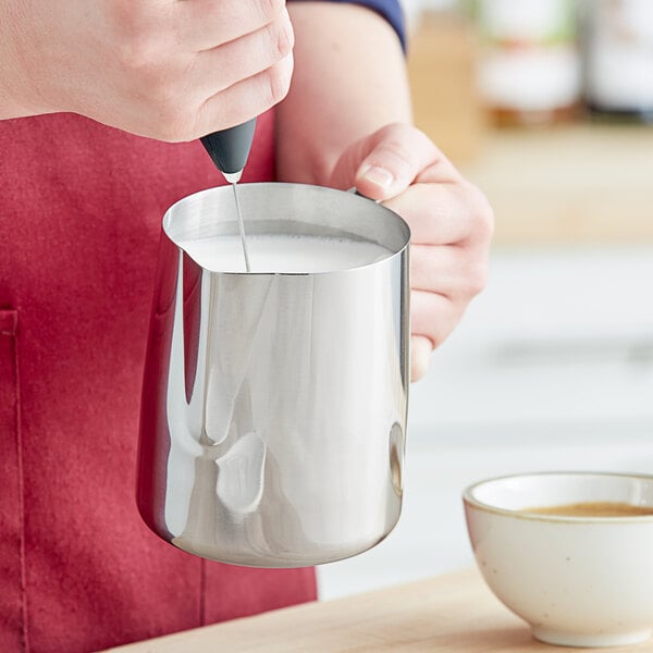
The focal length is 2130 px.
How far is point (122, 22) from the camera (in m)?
0.787
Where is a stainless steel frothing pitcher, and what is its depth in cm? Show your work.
Location: (274, 386)
Edge pixels: (261, 566), (291, 184)
Span in pixels = sqrt((291 - 261)^2 + (566 - 184)^2) = 383 px
Actual span: about 15.0 cm
Distance from the camera = focal length * actual span / span in pixels = 2130 * 15.0 / 383 = 83.4 cm
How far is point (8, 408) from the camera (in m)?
0.993
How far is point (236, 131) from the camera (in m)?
0.854
